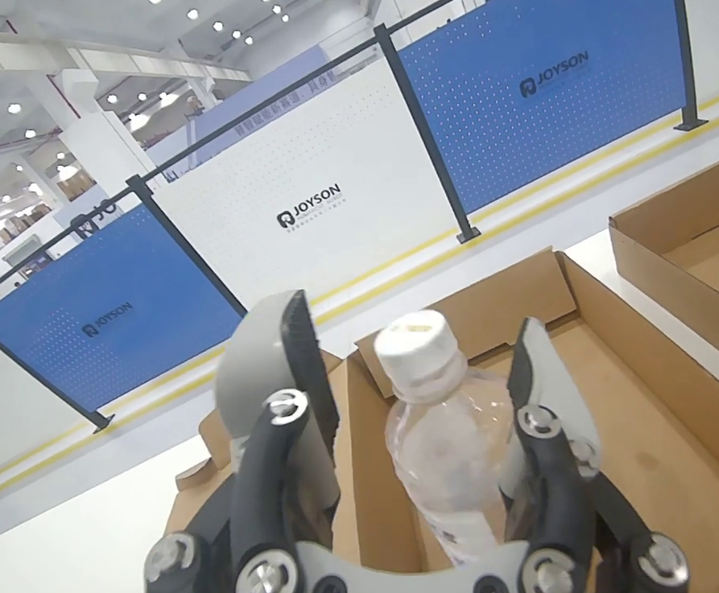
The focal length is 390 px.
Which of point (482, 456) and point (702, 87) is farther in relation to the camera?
point (702, 87)

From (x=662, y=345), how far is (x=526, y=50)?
2.207 m

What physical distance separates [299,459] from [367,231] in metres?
2.315

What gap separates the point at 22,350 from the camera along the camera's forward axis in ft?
8.922

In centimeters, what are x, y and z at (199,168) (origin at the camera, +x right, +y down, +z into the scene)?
(-83.5, -66.9, 215.5)

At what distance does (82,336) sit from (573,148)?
3.291 metres

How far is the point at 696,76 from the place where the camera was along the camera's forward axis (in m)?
1.899

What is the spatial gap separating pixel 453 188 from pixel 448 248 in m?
0.343

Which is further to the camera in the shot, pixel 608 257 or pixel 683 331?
pixel 608 257

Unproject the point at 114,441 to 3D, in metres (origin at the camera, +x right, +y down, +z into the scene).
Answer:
(-1.661, 0.981, 2.701)

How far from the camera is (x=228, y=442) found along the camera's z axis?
16.40 inches

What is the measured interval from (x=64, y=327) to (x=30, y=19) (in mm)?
2905

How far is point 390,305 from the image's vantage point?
2.142 m

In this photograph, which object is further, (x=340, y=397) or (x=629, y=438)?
(x=340, y=397)

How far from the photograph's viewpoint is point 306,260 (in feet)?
7.988

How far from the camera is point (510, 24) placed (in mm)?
1839

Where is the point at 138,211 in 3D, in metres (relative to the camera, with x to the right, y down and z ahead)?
(-1.208, -0.467, 2.272)

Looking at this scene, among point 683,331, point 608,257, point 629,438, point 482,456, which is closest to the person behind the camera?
point 482,456

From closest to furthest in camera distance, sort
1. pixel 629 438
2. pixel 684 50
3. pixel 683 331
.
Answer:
pixel 629 438
pixel 683 331
pixel 684 50

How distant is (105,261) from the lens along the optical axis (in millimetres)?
2408

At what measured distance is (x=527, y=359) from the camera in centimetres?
10.2

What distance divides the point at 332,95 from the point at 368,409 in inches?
79.00

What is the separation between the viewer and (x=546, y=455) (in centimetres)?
7.4
